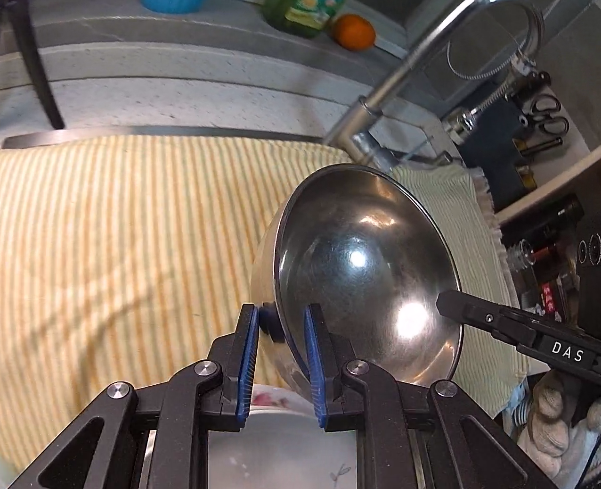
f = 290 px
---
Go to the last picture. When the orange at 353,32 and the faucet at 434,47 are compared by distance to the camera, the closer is the faucet.
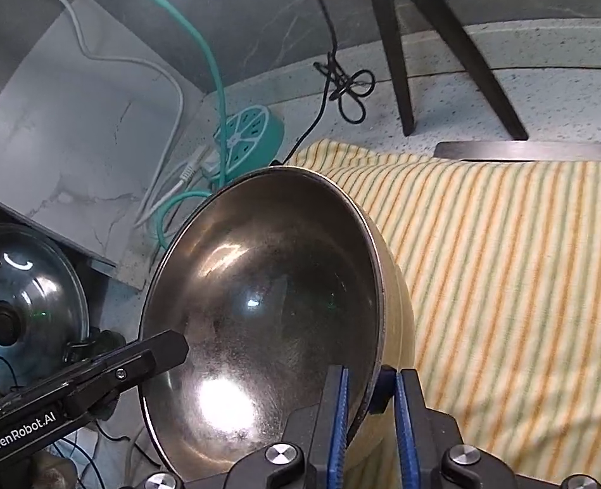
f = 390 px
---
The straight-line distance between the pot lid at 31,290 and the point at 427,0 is 654 mm.
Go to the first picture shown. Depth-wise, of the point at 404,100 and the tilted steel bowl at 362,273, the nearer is the tilted steel bowl at 362,273.
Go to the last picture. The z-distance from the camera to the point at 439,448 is 78 mm.
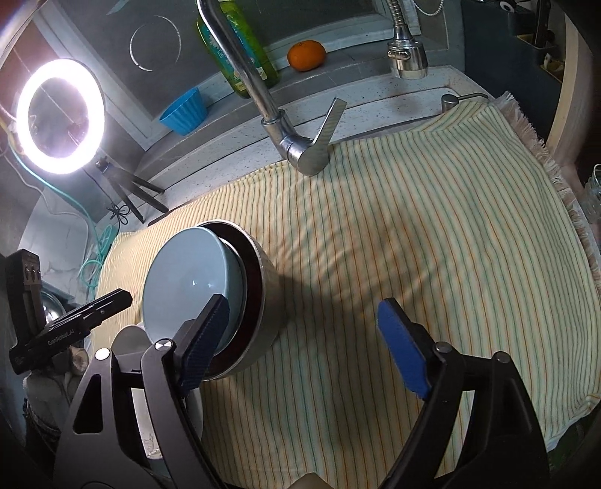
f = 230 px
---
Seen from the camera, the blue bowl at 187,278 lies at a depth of 168 mm.
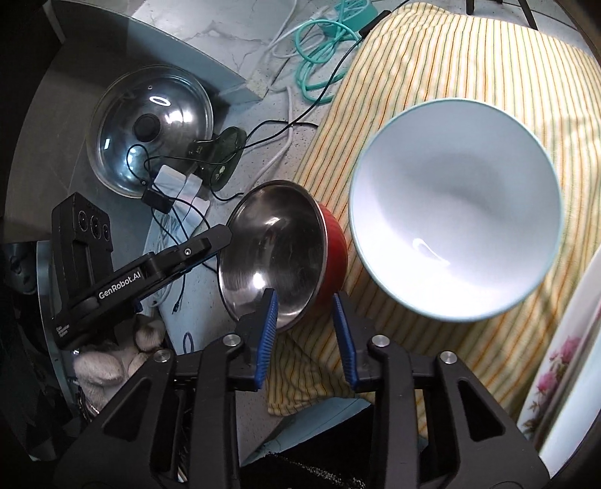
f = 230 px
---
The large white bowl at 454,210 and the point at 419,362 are 98 mm apart.
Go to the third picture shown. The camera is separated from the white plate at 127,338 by 229 mm.
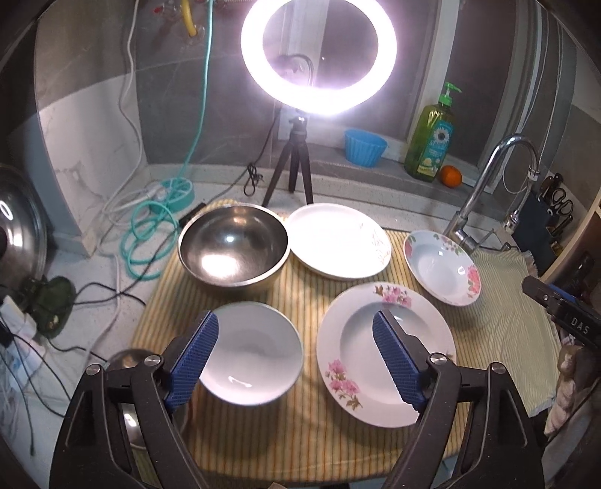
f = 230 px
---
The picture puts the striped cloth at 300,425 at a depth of 201 mm.
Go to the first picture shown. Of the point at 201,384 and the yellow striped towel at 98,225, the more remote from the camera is the yellow striped towel at 98,225.
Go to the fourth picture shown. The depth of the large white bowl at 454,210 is 122 mm.
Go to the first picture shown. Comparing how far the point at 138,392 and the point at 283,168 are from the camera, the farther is the point at 283,168.
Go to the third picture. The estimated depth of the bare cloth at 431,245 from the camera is 194 mm.
